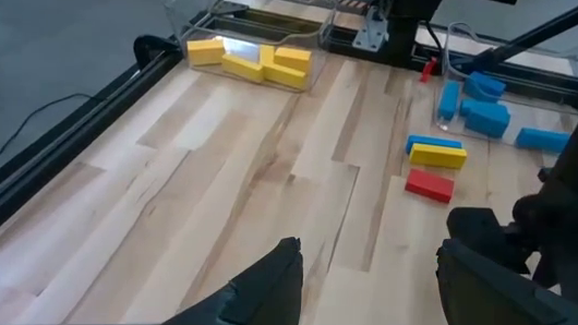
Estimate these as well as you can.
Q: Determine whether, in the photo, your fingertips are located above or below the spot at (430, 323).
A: The fingertips appear above the spot at (430, 323) in the photo.
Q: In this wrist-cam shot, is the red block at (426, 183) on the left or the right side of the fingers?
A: Right, judging by the image.
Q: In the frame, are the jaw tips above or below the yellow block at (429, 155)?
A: In the frame, the jaw tips are below the yellow block at (429, 155).
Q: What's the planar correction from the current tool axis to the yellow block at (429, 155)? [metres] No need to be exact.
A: Move the gripper 0.12 metres to the right and 0.07 metres down.
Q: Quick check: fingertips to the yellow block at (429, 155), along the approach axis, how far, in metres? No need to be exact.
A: Still 0.39 metres.
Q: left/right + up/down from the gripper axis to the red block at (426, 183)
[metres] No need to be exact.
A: The sideways and vertical offset from the gripper's axis to the red block at (426, 183) is 0.10 metres to the right and 0.09 metres down.
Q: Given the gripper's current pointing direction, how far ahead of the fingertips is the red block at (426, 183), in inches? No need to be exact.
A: 14 inches along the approach axis.
